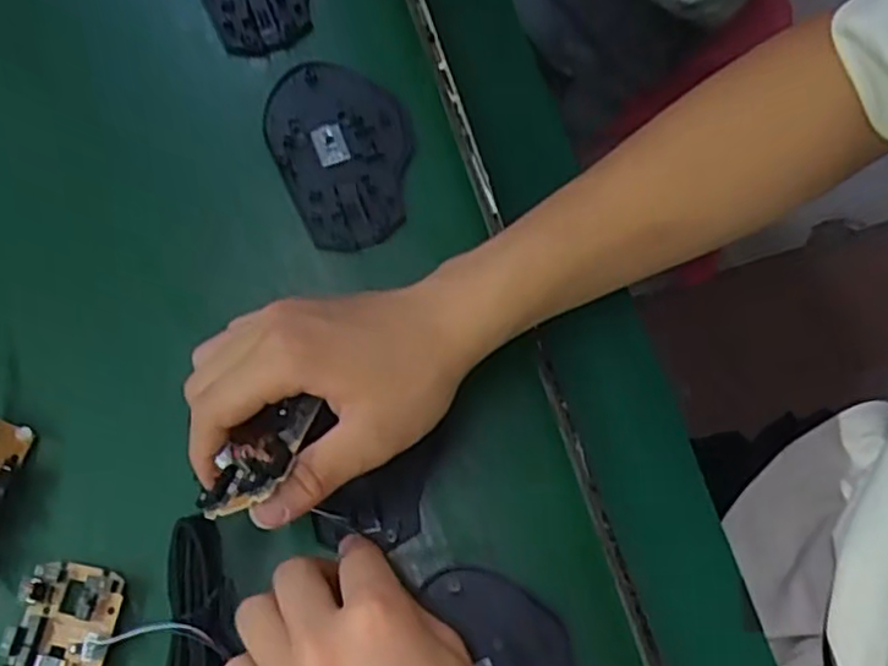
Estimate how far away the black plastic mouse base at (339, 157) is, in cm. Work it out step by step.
Edges: (336, 63), (336, 252)
Physical size ≈ 10.2 cm
Size in the image = 252 - 63 = 189 px
Focal length ≈ 770 px
Depth = focal length * physical size / size in the image = 770 * 10.2 / 189 = 41.6 cm
